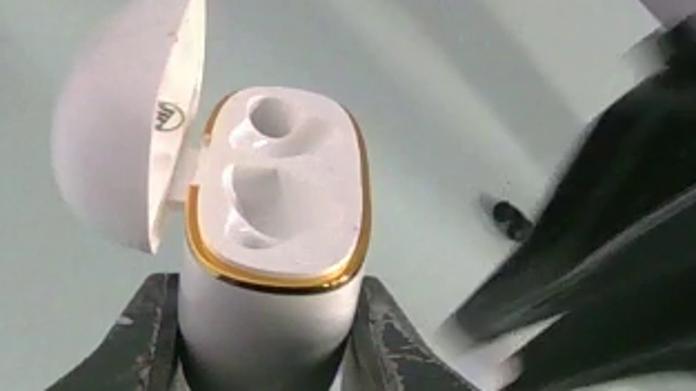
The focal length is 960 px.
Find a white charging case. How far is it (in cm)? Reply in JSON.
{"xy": [261, 174], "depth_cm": 12.0}
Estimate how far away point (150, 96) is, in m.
0.113
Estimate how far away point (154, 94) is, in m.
0.113
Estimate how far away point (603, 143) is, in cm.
26.1
